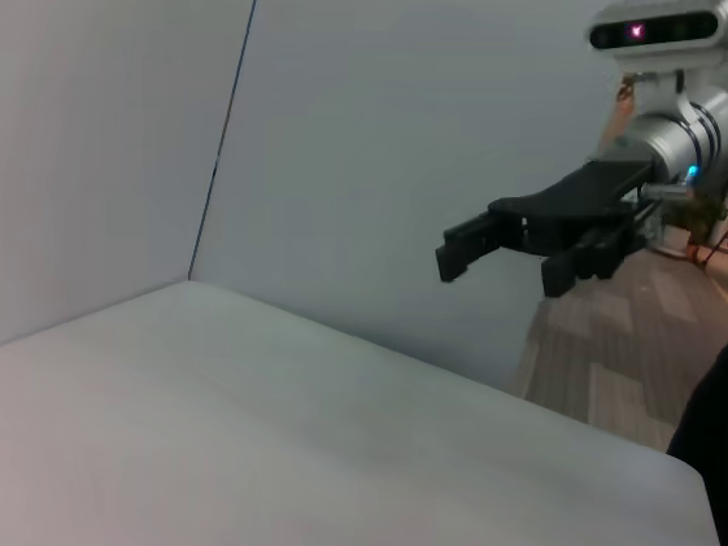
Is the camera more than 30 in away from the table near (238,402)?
no
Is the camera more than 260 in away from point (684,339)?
no
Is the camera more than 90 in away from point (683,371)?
yes
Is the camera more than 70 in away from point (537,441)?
no
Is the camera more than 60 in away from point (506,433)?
no
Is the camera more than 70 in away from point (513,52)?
no
